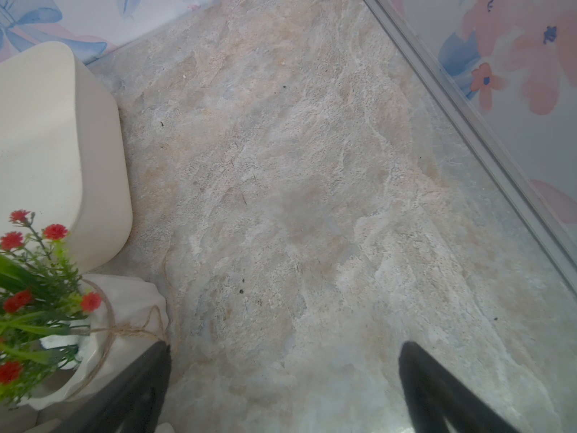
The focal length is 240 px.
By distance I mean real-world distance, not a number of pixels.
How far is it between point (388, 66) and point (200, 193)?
289 mm

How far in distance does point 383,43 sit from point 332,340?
1.168 feet

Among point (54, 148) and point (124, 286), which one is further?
point (54, 148)

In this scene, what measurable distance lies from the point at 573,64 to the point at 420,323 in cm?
25.2

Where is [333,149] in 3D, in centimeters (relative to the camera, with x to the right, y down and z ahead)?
(5.5, -7.7, 29.9)

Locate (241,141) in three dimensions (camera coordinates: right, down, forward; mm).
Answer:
(-63, -92, 322)

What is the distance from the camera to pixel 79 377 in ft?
0.605

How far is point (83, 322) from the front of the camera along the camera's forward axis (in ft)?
0.635

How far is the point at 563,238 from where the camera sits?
0.249 metres

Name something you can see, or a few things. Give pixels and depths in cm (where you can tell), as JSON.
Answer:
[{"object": "red-blossomed pot", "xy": [122, 307], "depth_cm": 21.6}, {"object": "aluminium floor rail", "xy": [500, 169]}]

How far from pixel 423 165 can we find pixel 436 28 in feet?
0.660

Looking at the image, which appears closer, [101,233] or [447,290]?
[447,290]

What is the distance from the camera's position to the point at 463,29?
0.299 metres

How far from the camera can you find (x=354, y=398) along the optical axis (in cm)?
22.9

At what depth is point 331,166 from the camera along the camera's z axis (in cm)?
29.4

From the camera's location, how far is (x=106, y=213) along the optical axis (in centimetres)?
26.4

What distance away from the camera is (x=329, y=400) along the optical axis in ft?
0.758

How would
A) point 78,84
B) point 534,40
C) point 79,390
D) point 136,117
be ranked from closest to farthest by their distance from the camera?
point 79,390
point 534,40
point 78,84
point 136,117
